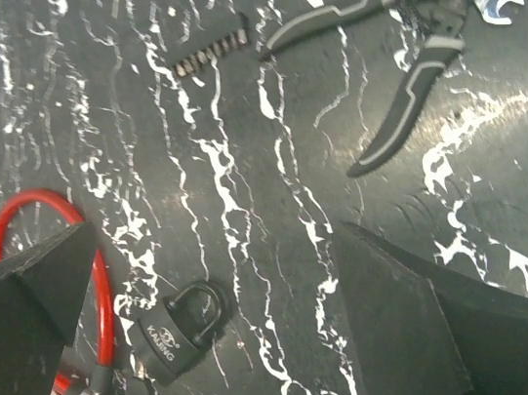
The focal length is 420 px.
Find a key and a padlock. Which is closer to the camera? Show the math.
Key: pixel (142, 383), depth ≈ 37.7 cm
Padlock: pixel (168, 347), depth ≈ 33.5 cm
Comparison: 33.5 < 37.7
Closer: padlock
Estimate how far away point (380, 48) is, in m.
0.280
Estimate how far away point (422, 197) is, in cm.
27.0
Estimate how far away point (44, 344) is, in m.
0.107
